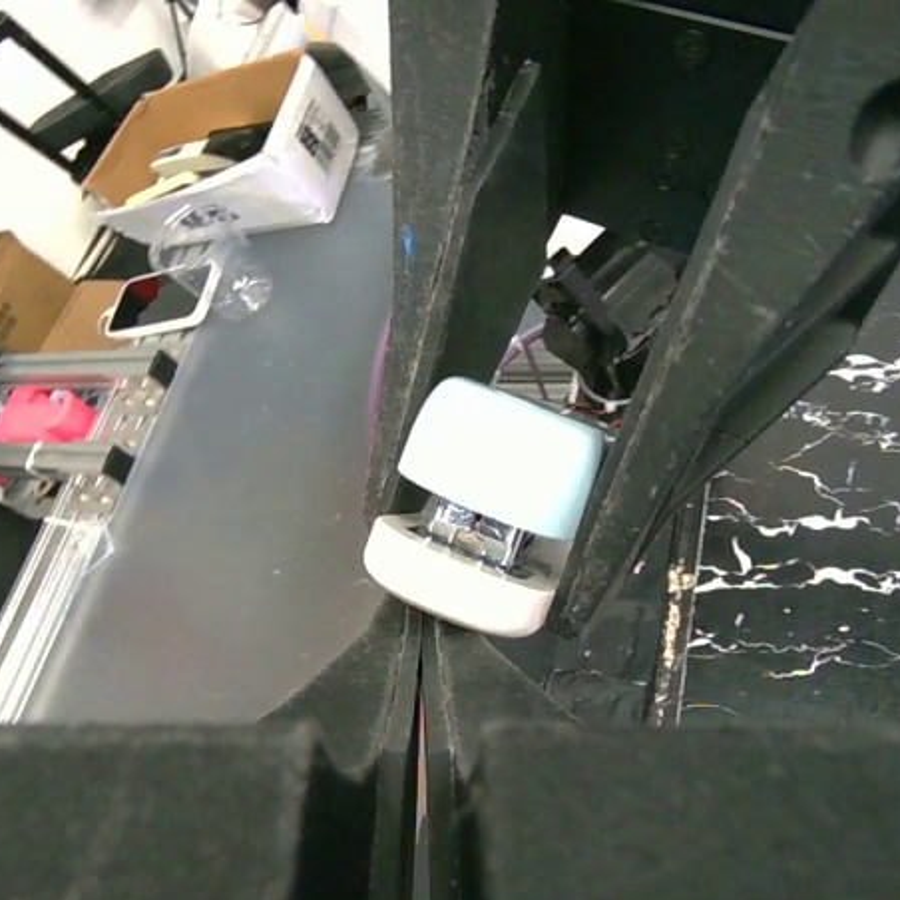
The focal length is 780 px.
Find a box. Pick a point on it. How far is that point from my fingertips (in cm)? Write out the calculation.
Where the fingertips would meet: at (425, 589), depth ≈ 14.9 cm
Box: at (283, 188), depth ≈ 74.4 cm
Forward = object depth − fingertip depth = 74.4 − 14.9 = 59.5 cm
Right of the fingertips ≈ -14.1 cm
Down from the fingertips ≈ -30.4 cm
Total distance = √(forward² + right² + down²) = √(59.5² + (-14.1)² + (-30.4)²) = 68.3 cm
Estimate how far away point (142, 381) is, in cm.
77.8
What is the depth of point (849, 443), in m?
0.47
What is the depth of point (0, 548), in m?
0.89
